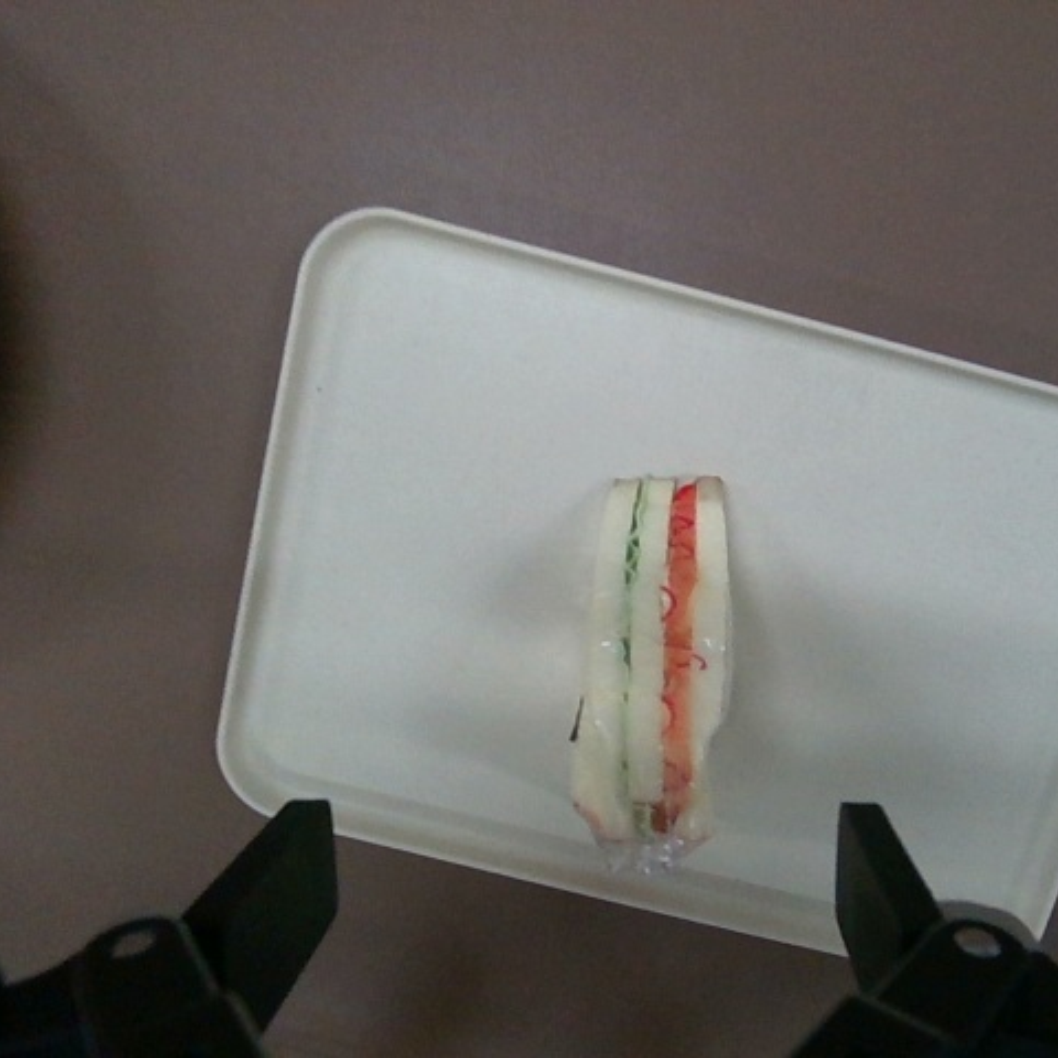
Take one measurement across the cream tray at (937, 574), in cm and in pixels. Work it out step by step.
Physical size ≈ 26.9 cm
Edge pixels: (614, 900), (771, 311)
Apparent size = √((771 − 614)² + (900 − 311)²) = 610 px
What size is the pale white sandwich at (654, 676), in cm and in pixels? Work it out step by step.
Physical size ≈ 15.0 cm
Edge pixels: (630, 863), (681, 481)
Apparent size = √((681 − 630)² + (863 − 481)²) = 385 px
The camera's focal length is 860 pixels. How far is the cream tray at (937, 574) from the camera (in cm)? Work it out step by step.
Depth = focal length × physical size / apparent size = 860 × 26.9 / 610 = 37.9 cm
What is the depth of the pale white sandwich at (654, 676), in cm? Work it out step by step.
Depth = focal length × physical size / apparent size = 860 × 15.0 / 385 = 33.5 cm
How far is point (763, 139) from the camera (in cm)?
33.6
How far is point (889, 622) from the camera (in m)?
0.367
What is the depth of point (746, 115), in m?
0.335
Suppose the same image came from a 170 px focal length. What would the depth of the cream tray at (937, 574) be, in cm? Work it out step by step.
Depth = focal length × physical size / apparent size = 170 × 26.9 / 610 = 7.5 cm
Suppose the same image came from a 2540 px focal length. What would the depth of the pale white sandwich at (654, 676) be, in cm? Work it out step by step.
Depth = focal length × physical size / apparent size = 2540 × 15.0 / 385 = 99.0 cm
